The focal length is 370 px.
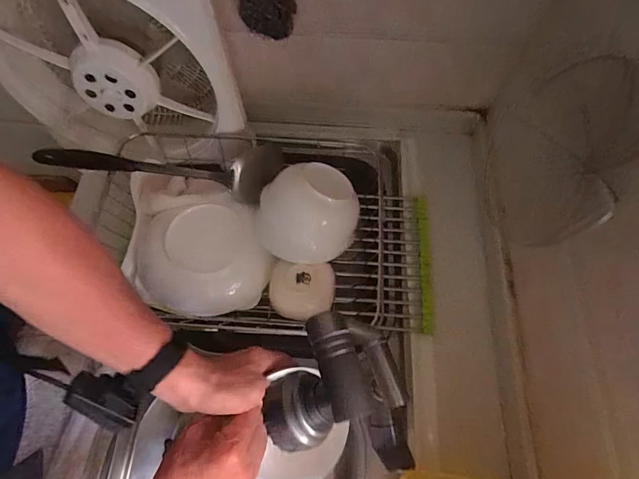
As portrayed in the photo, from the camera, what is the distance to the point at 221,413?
38.3cm

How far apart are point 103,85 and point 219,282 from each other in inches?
11.88

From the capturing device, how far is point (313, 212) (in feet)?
1.662

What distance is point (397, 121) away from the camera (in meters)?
0.692

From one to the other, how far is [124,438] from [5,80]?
0.503m

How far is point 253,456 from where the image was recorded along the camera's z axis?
0.389 metres

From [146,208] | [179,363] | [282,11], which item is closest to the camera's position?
[179,363]

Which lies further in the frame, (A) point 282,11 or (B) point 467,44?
(B) point 467,44

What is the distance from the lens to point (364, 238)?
0.588 m

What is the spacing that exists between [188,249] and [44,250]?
0.740 ft

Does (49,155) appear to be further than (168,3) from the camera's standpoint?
Yes

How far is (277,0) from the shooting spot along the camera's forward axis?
458 millimetres

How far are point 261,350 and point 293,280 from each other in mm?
112

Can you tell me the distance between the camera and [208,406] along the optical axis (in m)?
0.377

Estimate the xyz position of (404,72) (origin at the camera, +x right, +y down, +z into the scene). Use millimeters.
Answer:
(144, -286, 627)

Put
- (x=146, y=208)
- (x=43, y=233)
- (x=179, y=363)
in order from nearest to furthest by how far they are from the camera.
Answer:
(x=43, y=233), (x=179, y=363), (x=146, y=208)

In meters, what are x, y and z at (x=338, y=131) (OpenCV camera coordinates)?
(0.038, -0.212, 0.721)

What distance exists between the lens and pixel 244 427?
38.4cm

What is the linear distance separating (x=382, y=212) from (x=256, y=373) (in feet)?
1.086

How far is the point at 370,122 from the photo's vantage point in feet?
2.326

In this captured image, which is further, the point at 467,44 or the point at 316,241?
the point at 467,44

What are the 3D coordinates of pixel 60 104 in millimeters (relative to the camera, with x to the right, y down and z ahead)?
(-396, -206, 562)

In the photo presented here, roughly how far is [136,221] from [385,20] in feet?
1.516
